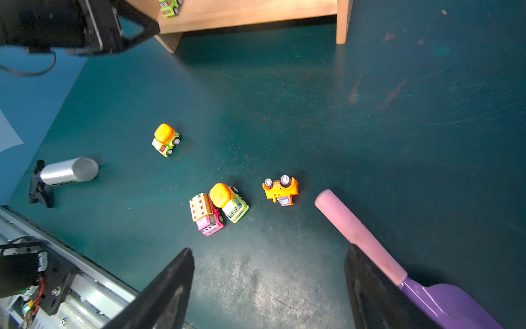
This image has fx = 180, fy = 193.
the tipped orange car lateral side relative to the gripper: right
